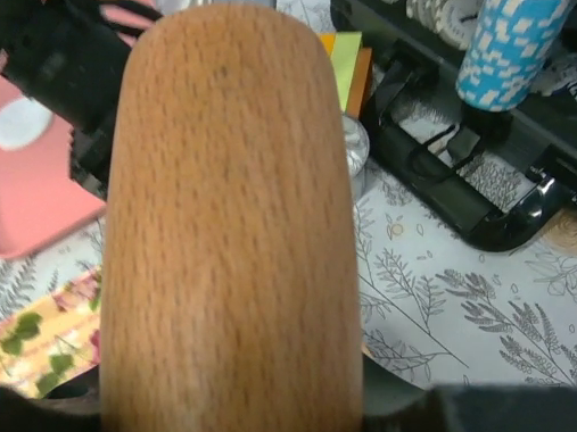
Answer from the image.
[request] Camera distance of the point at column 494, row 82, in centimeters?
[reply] 27.8 cm
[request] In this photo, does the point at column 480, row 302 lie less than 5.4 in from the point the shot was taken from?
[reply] No
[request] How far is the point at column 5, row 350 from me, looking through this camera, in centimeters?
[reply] 30.6 cm
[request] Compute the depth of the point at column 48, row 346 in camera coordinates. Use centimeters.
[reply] 31.3 cm
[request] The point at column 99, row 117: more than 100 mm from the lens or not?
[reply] Yes
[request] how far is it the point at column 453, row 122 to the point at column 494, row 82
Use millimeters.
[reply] 67 mm
